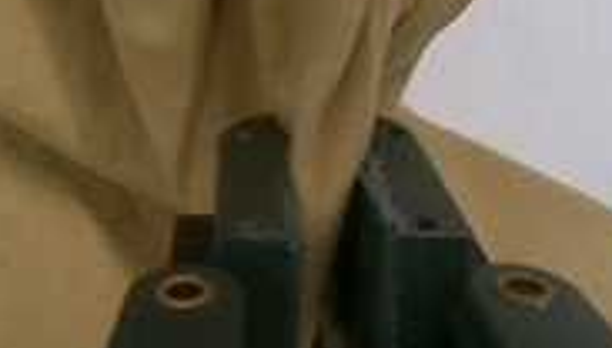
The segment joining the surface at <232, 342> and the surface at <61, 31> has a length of 97 millimeters.
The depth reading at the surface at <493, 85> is 198 millimeters.
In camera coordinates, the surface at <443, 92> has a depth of 197 millimeters.
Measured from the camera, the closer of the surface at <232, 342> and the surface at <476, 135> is the surface at <232, 342>.
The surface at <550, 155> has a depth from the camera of 186 millimeters.
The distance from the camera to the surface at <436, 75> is 200 millimeters.
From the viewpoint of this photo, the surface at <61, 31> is 138 millimeters away.
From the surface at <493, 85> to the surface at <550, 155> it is 25 millimeters.
